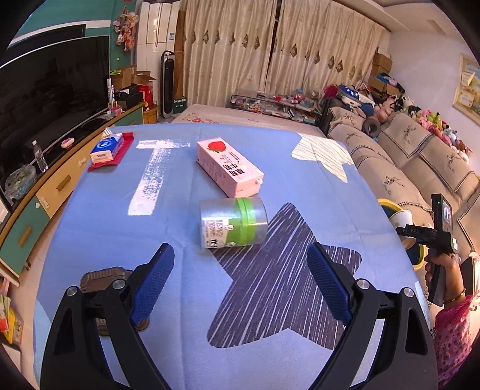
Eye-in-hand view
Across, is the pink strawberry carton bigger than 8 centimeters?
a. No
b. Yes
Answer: a
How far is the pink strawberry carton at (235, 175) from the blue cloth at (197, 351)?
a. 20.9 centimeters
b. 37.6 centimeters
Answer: a
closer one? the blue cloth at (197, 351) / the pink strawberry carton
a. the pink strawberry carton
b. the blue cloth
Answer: b
